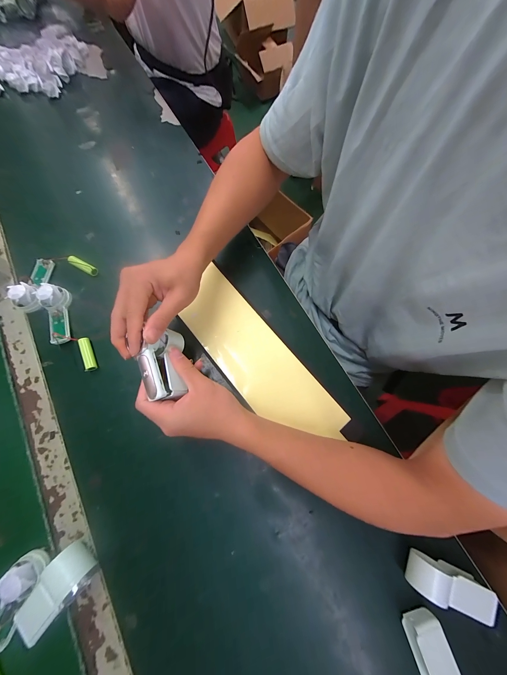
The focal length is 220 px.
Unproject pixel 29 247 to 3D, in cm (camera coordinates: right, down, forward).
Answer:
(-39.2, -15.7, 39.2)

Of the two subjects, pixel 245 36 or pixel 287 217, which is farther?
pixel 245 36

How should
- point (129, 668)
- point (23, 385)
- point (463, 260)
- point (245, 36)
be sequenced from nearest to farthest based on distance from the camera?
point (463, 260)
point (129, 668)
point (23, 385)
point (245, 36)

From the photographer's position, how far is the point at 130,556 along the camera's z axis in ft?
0.91

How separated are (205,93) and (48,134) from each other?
1.617ft

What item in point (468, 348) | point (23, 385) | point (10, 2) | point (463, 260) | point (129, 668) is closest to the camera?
point (463, 260)

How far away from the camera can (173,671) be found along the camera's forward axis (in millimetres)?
252

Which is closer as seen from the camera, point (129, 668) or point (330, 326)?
point (129, 668)

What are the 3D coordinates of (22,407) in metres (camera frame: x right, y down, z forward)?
(-0.333, 0.102, 0.324)

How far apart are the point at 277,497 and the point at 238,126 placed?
2078 millimetres

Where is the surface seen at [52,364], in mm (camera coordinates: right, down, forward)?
(-302, 40, 336)

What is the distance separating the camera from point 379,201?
226 millimetres

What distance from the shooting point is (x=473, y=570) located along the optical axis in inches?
10.65

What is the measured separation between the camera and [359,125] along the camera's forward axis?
201mm

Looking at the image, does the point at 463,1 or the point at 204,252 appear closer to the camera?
the point at 463,1

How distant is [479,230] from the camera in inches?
6.77

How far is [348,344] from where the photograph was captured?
0.43 metres

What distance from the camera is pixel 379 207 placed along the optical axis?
229mm

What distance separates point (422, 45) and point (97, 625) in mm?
612

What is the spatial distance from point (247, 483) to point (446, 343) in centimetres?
29.1

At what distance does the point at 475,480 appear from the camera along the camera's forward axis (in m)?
0.20

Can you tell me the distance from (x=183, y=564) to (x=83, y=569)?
10.9 centimetres

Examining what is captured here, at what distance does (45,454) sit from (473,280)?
0.53 m
